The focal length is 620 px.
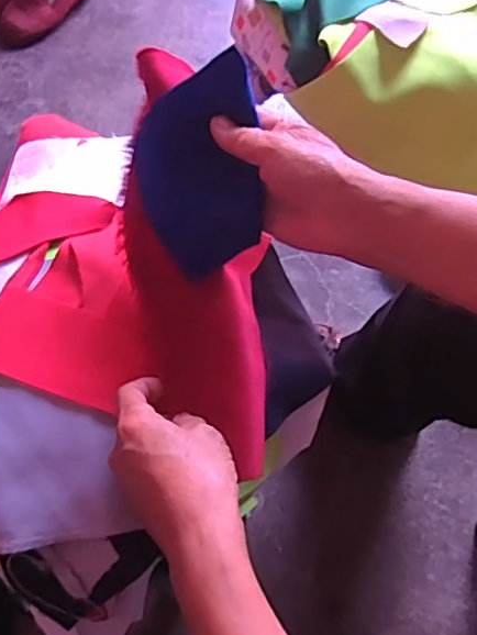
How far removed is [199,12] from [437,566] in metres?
0.912

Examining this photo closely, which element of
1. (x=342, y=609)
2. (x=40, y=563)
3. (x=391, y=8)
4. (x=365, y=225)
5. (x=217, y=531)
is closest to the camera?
(x=217, y=531)

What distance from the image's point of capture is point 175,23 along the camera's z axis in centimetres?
103.5

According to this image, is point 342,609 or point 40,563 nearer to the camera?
point 40,563

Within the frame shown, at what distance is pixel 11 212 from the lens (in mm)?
510

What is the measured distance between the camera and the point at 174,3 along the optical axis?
107.2cm

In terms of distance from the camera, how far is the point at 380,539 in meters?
0.737

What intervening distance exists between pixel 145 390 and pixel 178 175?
14.3cm

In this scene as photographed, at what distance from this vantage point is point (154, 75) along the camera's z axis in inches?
15.95

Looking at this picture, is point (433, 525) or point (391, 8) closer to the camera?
point (391, 8)

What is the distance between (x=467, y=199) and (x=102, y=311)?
0.815 feet

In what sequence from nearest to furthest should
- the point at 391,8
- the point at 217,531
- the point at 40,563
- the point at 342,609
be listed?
1. the point at 217,531
2. the point at 40,563
3. the point at 391,8
4. the point at 342,609

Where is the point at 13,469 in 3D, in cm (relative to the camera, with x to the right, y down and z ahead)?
(-15.5, 10.5, 41.8)

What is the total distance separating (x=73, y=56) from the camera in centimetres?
102.0

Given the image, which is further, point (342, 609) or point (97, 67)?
point (97, 67)

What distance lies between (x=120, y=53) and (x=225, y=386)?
765 mm

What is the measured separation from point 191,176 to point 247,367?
146 millimetres

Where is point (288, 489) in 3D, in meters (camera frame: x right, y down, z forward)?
(0.056, 0.201, 0.748)

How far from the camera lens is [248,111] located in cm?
39.8

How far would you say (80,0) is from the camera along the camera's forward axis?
3.470ft

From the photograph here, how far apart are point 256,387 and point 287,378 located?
0.042 metres

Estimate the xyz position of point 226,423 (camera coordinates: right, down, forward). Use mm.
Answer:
(-9, 74, 443)

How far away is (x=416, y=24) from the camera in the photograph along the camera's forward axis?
457mm
